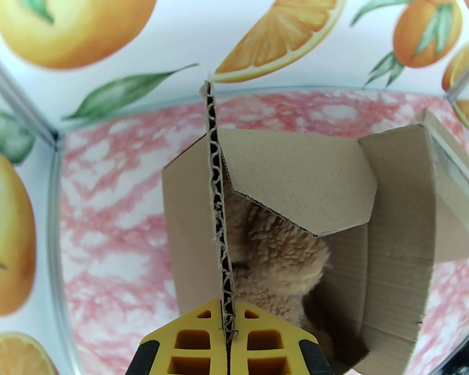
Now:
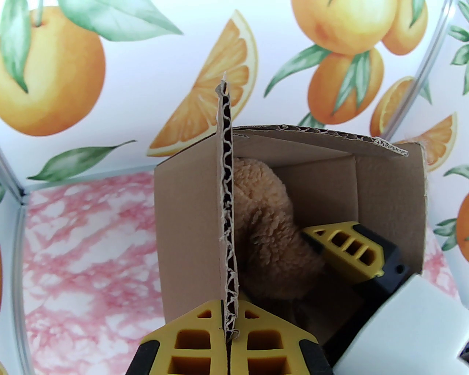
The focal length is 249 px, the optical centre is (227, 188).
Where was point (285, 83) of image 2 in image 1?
[374, 16]
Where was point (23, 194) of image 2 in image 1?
[57, 137]
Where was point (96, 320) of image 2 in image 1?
[152, 286]
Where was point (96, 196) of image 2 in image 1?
[150, 132]
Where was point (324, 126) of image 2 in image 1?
[402, 68]
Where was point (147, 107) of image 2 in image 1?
[214, 25]
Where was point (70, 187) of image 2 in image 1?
[116, 123]
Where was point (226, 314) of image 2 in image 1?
on the gripper
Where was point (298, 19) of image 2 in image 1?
out of view
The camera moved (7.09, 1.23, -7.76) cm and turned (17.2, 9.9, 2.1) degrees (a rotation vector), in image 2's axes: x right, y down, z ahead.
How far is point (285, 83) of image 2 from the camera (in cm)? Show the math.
In image 1: (374, 16)
Lens distortion: too large to triangulate
Depth by eye ~ 50.2 cm
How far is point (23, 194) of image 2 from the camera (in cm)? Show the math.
In image 1: (57, 137)
Lens distortion: too large to triangulate
Depth by eye ~ 46.7 cm
